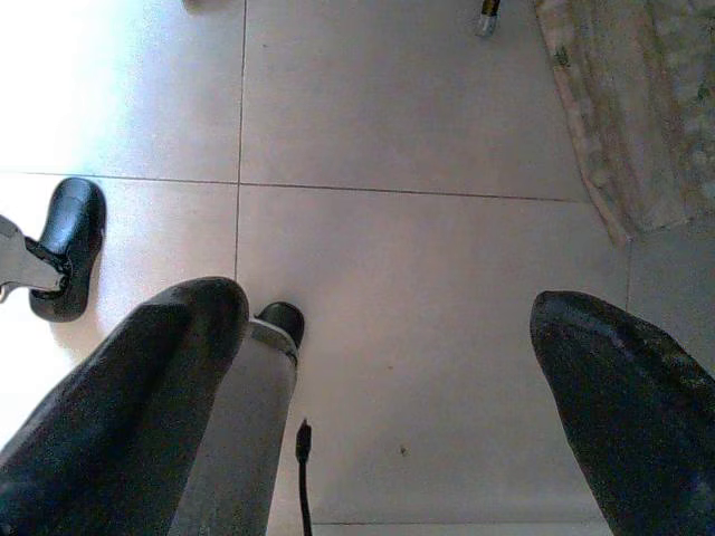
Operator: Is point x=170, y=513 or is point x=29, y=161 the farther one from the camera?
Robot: Point x=29, y=161
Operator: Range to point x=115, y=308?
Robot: About 24.8 inches
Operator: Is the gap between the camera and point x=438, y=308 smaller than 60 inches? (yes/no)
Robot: Yes
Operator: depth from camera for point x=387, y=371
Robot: About 26.1 inches
